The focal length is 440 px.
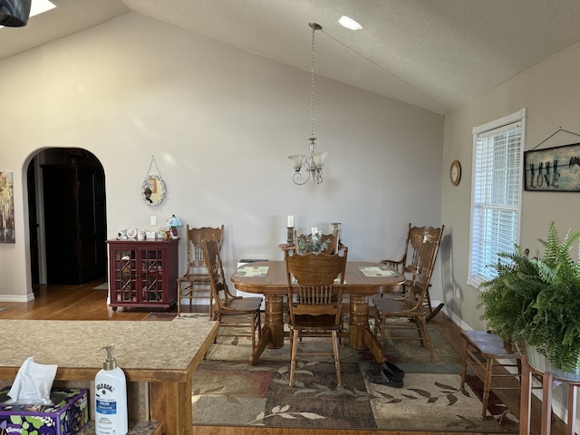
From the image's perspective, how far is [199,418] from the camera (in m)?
2.85

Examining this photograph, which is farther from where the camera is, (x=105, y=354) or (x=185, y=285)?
(x=185, y=285)

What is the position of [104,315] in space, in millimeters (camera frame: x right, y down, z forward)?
(-2160, 1146, 5137)

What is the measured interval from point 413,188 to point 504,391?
8.99ft

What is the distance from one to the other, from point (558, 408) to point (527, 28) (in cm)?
240

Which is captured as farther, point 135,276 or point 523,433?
point 135,276

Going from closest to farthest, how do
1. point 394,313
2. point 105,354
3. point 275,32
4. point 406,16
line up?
point 105,354 → point 406,16 → point 394,313 → point 275,32

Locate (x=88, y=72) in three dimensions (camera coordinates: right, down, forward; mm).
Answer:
(-2485, -1793, 5434)

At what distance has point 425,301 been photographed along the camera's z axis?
5277mm

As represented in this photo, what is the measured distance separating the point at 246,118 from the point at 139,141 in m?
1.37

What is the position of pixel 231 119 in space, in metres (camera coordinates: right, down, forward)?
(-0.72, -1.21, 5.41)

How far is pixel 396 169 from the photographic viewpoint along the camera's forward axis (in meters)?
5.41

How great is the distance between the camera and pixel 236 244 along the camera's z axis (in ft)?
18.0

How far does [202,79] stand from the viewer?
5410mm

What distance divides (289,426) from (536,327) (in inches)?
67.2

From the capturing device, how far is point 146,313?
207 inches

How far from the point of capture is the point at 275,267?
419 centimetres

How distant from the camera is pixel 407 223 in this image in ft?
17.9

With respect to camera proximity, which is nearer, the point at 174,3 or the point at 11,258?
the point at 174,3

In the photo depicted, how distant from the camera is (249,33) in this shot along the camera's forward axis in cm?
469

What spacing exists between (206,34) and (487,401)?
188 inches

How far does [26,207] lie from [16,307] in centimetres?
127

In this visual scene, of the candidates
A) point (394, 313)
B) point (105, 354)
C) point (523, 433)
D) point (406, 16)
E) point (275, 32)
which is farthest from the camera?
point (275, 32)
